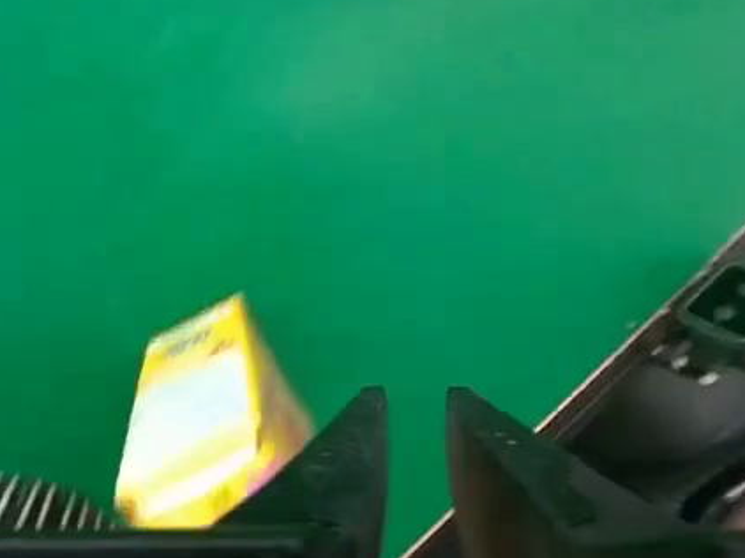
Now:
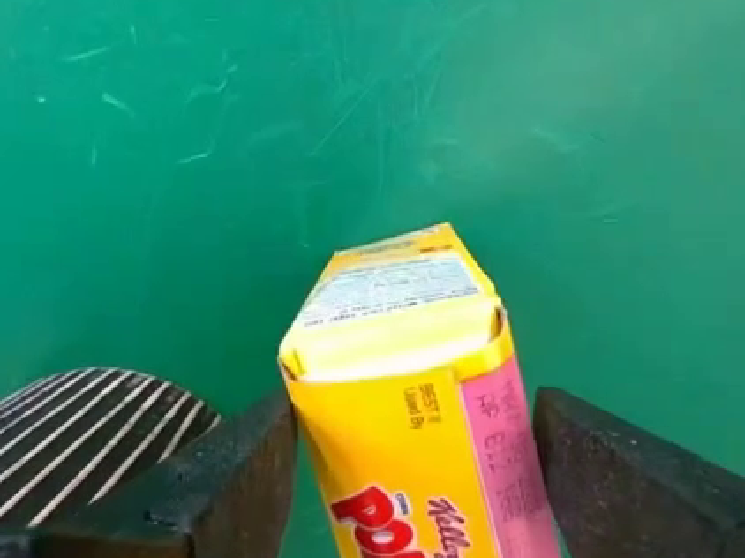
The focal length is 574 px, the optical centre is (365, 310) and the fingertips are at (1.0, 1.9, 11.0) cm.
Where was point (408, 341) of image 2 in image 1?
[206, 461]
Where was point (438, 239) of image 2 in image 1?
[229, 324]
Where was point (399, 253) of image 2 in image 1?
[197, 354]
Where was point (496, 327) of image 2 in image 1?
[258, 443]
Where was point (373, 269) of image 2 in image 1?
[177, 383]
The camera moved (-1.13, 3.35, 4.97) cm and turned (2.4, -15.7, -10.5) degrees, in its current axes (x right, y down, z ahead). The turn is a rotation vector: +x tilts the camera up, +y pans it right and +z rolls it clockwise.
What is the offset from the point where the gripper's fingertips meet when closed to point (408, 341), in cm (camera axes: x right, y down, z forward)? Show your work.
In image 1: (206, 461)
Lens distortion: small
With the camera's turn undone = (206, 461) rotated by (-2.4, 15.7, 10.5) degrees = (340, 463)
Disparity in y = 463 - 341 = 122 px
Pixels from centre = 463 - 310 = 153 px
Depth = (focal length * move down - pixels from centre * move ahead) / disparity = (574 * 3.35 - 153 * 4.97) / 122 = (1922.9 - 760.41) / 122 = 1162.49 / 122 = 9.5 cm
Right of the camera = (x - centre x) * depth / focal length = (408 - 365) * 9.5 / 574 = 0.7 cm
Down from the camera = (y - centre y) * depth / focal length = (341 - 310) * 9.5 / 574 = 0.5 cm
Offset = (right, down, depth) - fingertips = (0.7, 0.5, 9.5) - (1.0, 1.9, 11.0) = (-0.3, -1.4, -1.5) cm
Is that point where the fingertips would close? no
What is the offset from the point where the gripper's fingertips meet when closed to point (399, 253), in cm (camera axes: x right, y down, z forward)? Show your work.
In image 1: (197, 354)
Lens distortion: small
With the camera's turn undone = (197, 354) rotated by (-2.4, 15.7, 10.5) degrees = (351, 360)
Disparity in y = 360 - 253 = 107 px
Pixels from centre = 360 - 310 = 50 px
Depth = (focal length * move down - pixels from centre * move ahead) / disparity = (574 * 3.35 - 50 * 4.97) / 107 = (1922.9 - 248.5) / 107 = 1674.4 / 107 = 15.6 cm
Right of the camera = (x - centre x) * depth / focal length = (399 - 365) * 15.6 / 574 = 0.9 cm
Down from the camera = (y - centre y) * depth / focal length = (253 - 310) * 15.6 / 574 = -1.5 cm
Offset = (right, down, depth) - fingertips = (0.9, -1.5, 15.6) - (1.0, 1.9, 11.0) = (-0.1, -3.4, 4.6) cm
Is that point where the fingertips would close? no
